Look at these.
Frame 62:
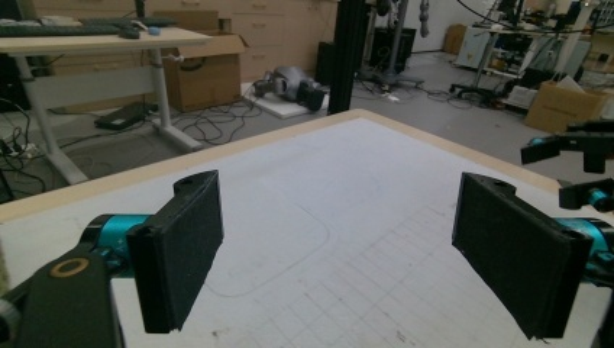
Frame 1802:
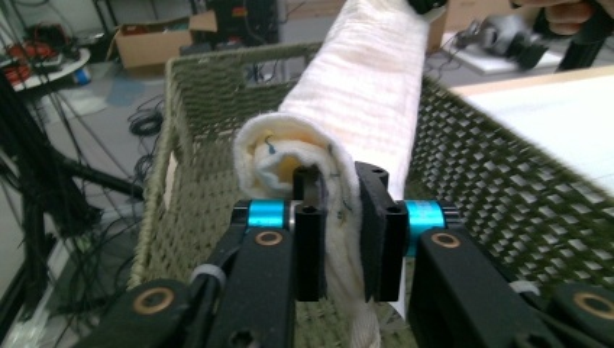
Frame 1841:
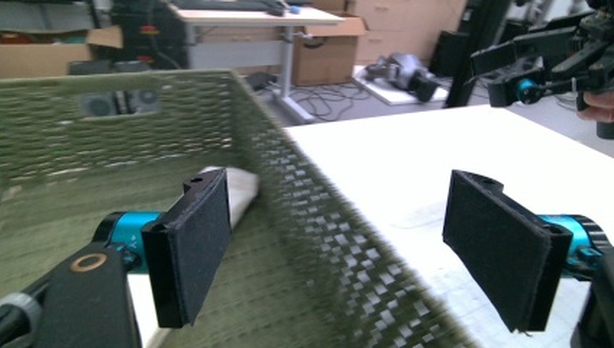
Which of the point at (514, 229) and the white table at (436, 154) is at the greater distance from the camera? The white table at (436, 154).
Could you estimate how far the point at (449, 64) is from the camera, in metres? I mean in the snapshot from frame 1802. 2.32 metres.
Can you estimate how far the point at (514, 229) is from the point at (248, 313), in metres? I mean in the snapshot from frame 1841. 0.23 metres.
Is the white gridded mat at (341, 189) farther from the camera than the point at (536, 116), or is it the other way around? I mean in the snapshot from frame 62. The point at (536, 116).
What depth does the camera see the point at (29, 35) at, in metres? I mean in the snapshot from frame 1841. 2.00 metres.
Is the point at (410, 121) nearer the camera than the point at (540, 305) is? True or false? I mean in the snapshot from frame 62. False.
